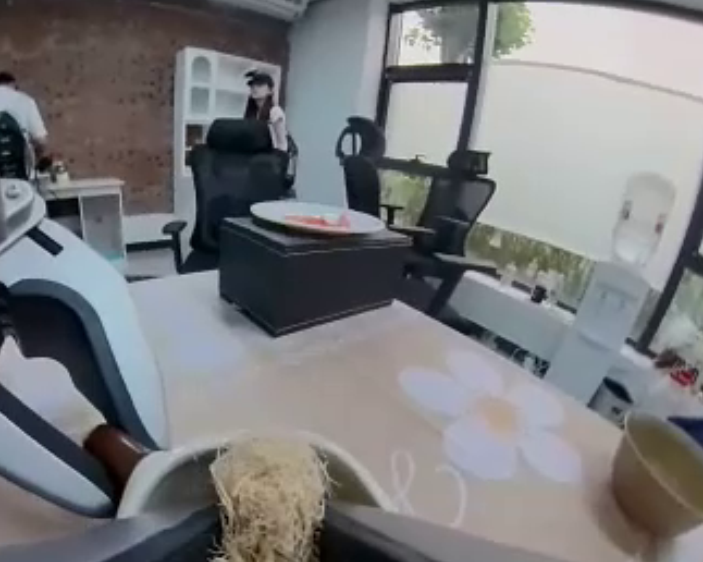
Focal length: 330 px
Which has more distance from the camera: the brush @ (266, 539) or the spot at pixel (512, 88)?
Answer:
The spot at pixel (512, 88)
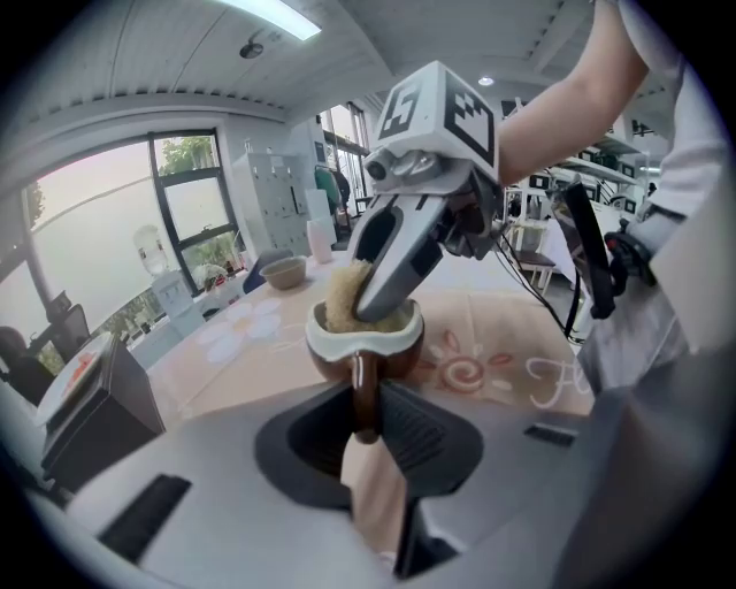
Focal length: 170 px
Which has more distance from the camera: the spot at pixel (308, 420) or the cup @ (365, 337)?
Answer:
The cup @ (365, 337)
